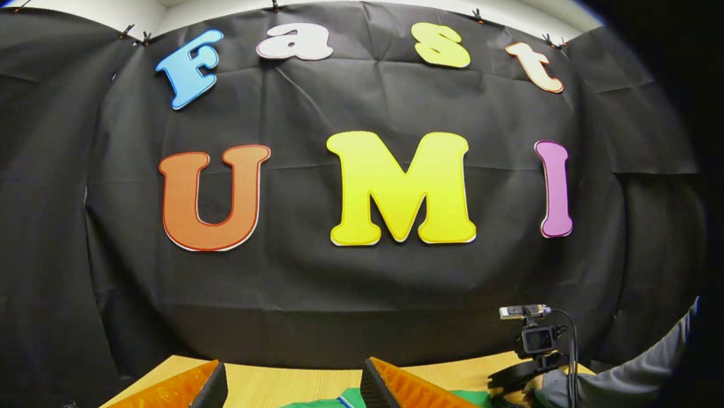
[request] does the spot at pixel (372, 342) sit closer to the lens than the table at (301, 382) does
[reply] No.
